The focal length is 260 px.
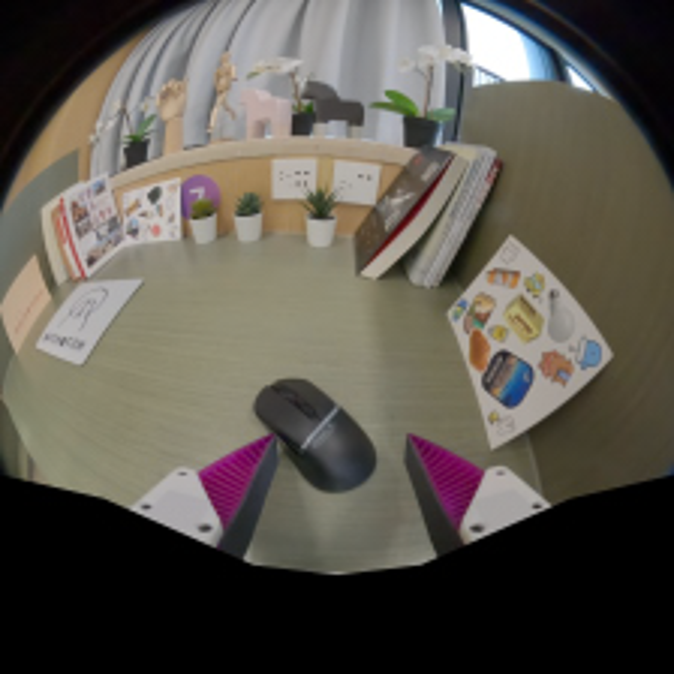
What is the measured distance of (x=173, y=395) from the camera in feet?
0.720

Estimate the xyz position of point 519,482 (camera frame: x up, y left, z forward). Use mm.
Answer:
(-61, -76, 76)

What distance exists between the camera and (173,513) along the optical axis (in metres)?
0.062

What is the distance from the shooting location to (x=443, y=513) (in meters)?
0.075

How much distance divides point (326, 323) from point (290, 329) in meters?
0.044

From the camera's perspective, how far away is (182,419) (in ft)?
0.665

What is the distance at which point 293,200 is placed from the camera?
465 millimetres

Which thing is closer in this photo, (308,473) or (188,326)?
(308,473)

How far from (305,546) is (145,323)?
328 millimetres

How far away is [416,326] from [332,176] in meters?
0.327

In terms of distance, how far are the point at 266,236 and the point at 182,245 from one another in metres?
0.189

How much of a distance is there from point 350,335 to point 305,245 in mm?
252

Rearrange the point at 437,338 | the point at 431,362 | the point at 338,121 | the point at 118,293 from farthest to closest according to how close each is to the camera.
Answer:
the point at 338,121 > the point at 118,293 > the point at 437,338 > the point at 431,362

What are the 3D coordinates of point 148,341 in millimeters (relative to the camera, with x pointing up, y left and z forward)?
(-7, 236, 267)

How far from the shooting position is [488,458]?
0.645 ft

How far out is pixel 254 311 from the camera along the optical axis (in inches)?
12.66

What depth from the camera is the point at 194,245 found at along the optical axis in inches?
18.37

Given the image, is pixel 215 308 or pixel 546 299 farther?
pixel 215 308

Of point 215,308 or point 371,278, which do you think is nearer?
point 215,308

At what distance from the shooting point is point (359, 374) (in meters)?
0.263

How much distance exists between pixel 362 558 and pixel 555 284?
29.1 cm

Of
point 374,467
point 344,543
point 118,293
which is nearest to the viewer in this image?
point 344,543

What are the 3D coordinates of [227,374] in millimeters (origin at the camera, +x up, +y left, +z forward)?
(-39, 111, 248)
